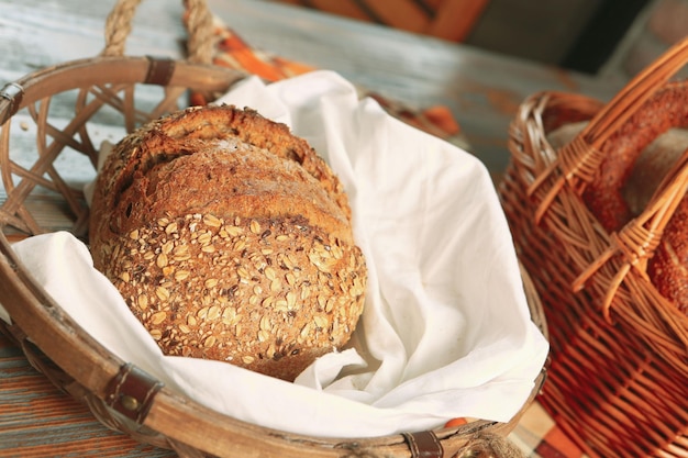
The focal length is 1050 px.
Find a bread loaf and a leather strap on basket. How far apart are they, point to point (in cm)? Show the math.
Bread loaf: pixel (229, 241), depth ≈ 67.8 cm
Leather strap on basket: pixel (132, 392), depth ≈ 57.4 cm
Difference in the image plane ≈ 9.2 cm
Depth difference = 67.8 − 57.4 = 10.4 cm
Distance = √(difference in the image plane² + depth difference²) = √(9.2² + 10.4²) = 13.9 cm
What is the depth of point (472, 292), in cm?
78.3
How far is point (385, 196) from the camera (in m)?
0.856
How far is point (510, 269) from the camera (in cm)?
75.6
